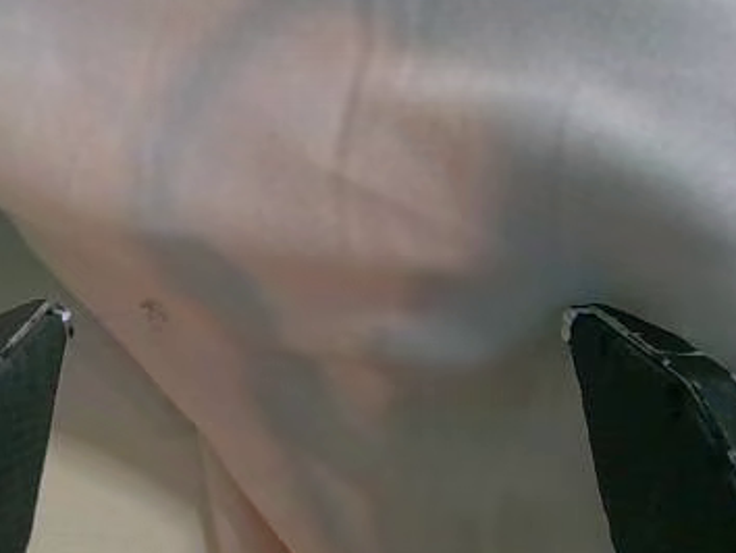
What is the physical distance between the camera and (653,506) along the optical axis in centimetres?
9.1

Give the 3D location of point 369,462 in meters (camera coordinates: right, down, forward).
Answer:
(0.000, 0.030, 0.141)

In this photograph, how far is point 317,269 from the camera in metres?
0.12

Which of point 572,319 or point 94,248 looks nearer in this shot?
point 572,319

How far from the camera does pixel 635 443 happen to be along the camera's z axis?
0.309ft

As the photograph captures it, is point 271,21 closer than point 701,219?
No

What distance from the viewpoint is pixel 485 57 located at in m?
0.10

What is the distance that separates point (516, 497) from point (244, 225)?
5.6 cm

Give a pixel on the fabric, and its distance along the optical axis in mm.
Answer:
(427, 100), 108 mm

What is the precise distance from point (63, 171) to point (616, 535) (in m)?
0.09

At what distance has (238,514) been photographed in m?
0.19

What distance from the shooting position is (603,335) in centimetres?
9.9

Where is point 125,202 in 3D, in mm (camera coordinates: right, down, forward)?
(-37, -11, 128)

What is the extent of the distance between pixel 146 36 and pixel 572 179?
0.227ft

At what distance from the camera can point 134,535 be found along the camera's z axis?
7.44 inches

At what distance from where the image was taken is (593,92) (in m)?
0.10

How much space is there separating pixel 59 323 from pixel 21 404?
0.02m

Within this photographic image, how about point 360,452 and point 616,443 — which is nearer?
point 616,443
